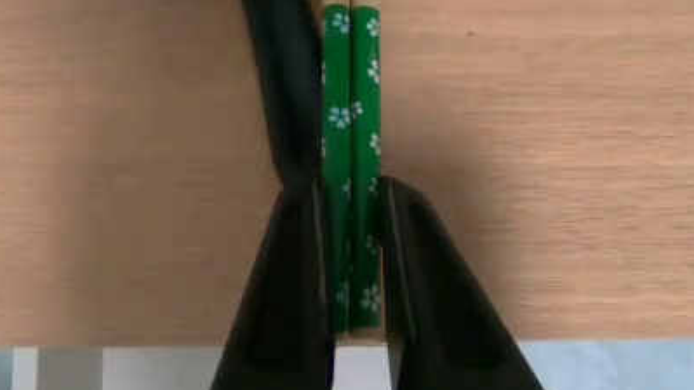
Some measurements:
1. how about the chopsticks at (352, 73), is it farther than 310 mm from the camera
no
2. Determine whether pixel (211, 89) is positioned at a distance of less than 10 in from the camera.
yes
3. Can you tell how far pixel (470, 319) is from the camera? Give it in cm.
About 9 cm from the camera.
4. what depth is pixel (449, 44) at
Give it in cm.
16 cm, roughly.
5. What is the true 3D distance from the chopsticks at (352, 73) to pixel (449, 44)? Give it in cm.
I get 3 cm.
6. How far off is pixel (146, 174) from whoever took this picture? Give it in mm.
That's 145 mm.
